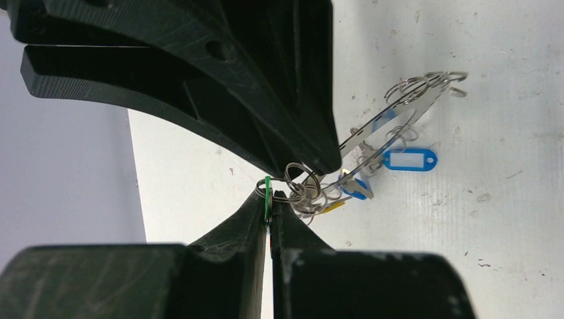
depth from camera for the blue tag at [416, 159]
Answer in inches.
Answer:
Its depth is about 10.9 in.
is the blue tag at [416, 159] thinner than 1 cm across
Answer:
No
